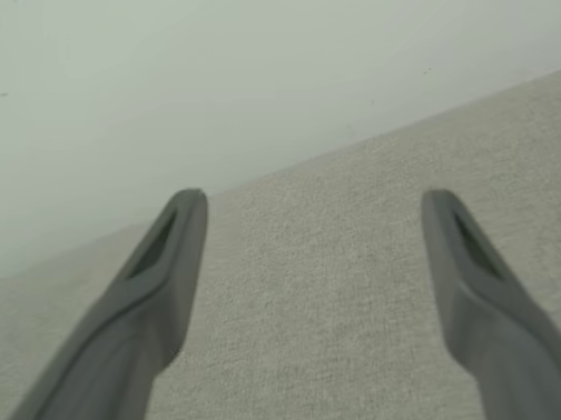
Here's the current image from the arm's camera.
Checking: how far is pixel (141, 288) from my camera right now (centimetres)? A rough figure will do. 9
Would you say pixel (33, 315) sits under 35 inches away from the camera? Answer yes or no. yes
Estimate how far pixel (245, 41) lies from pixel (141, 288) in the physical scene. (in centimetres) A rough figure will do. 56
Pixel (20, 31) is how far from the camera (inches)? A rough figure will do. 25
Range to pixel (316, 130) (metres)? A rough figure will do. 0.66
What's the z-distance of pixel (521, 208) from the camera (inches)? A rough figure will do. 12
